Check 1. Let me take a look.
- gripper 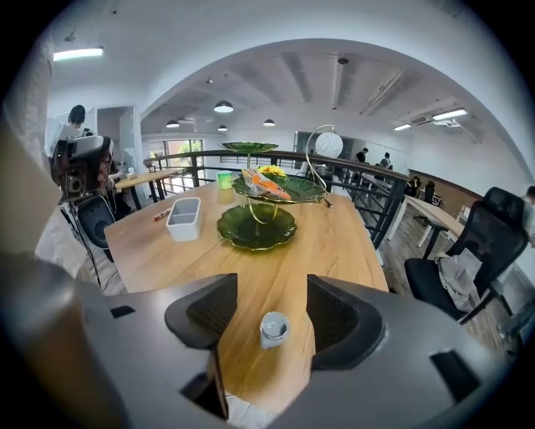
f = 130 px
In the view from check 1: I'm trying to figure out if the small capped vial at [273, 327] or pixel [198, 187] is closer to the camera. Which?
the small capped vial at [273, 327]
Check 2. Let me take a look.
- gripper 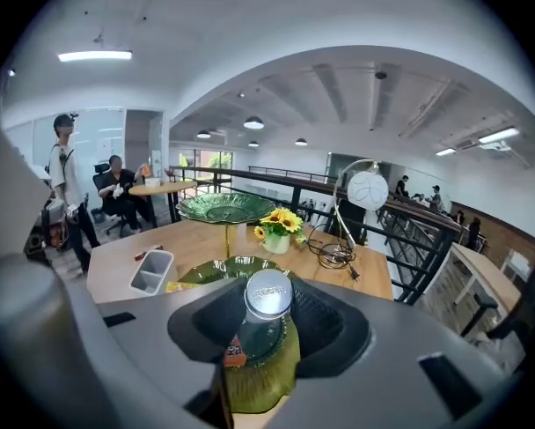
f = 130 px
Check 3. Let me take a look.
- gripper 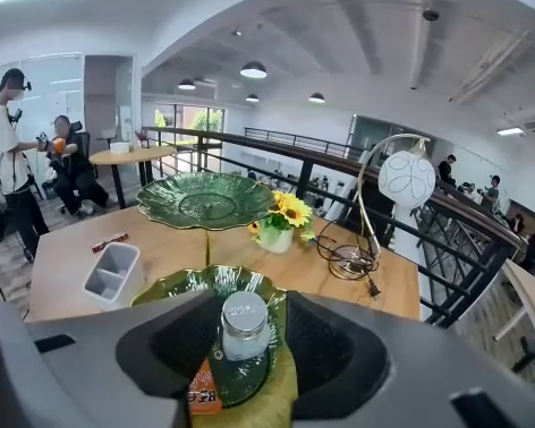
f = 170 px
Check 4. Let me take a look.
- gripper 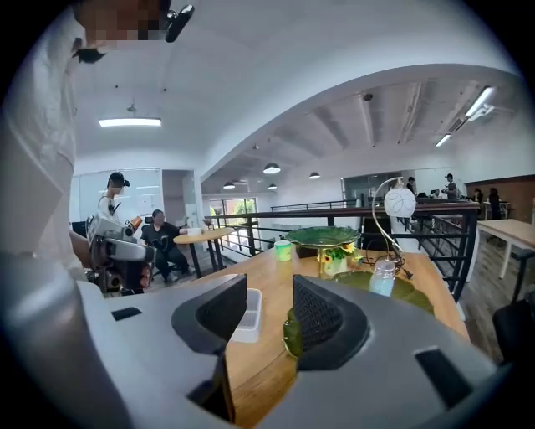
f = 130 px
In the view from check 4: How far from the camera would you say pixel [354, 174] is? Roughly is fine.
4.7 meters
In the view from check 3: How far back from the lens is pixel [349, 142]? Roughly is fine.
5.0 meters
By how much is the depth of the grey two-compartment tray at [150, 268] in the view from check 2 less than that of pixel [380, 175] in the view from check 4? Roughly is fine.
3.8 meters
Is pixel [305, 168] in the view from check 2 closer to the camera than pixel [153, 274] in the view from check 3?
no
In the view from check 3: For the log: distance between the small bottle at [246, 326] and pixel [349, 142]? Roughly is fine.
6.0 meters
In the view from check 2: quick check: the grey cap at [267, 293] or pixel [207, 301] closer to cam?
pixel [207, 301]
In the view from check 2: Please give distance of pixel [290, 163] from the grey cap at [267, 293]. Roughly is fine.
6.2 meters
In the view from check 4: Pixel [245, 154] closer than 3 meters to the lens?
no
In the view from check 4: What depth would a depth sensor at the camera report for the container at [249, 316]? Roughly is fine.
0.3 meters
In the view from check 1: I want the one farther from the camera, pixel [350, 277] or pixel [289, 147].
pixel [289, 147]
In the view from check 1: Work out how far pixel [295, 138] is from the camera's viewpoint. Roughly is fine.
5.2 meters
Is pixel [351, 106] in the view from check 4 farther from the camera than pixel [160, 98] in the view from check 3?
no
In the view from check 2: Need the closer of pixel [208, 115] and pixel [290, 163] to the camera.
pixel [208, 115]
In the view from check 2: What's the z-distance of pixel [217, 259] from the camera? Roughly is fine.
0.5 meters
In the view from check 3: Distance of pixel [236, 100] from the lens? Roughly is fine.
5.3 meters
